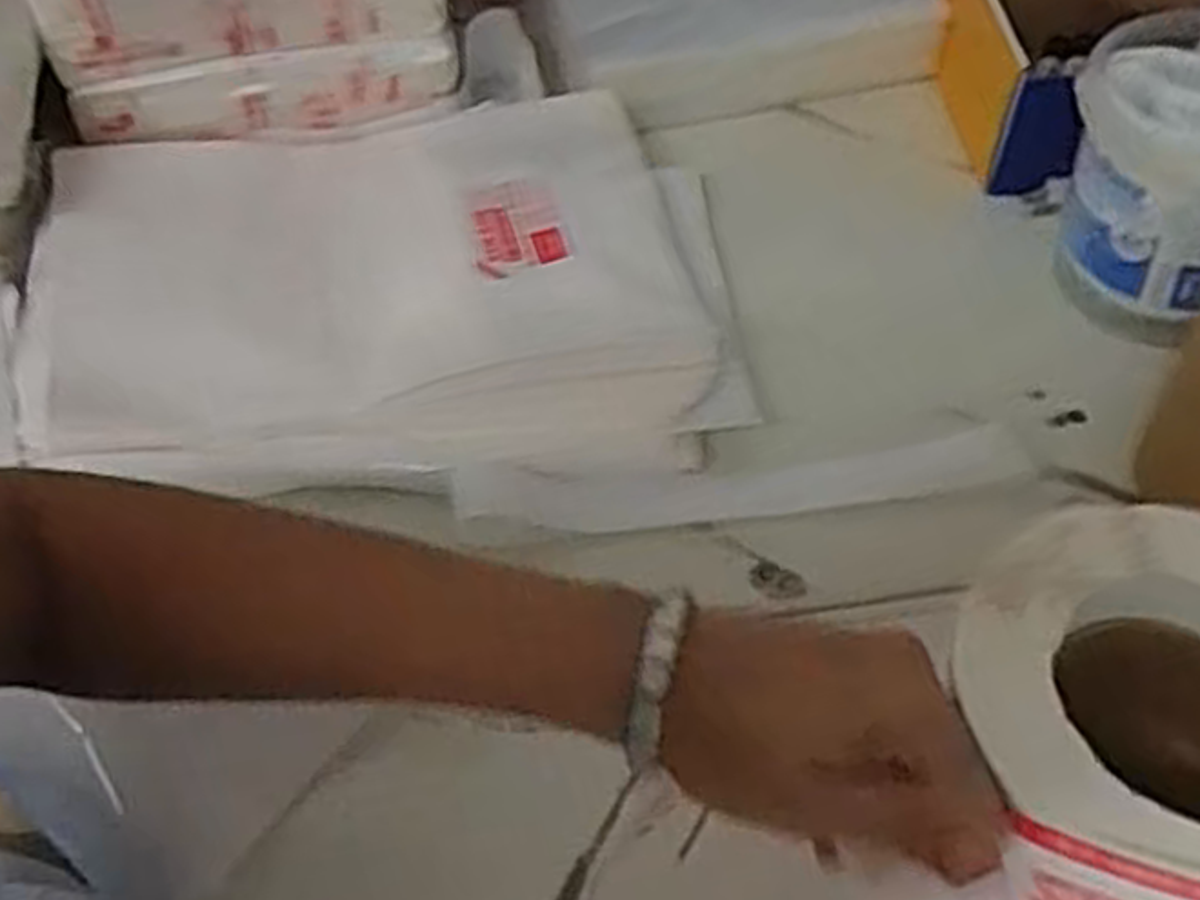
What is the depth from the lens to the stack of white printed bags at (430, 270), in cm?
67.6
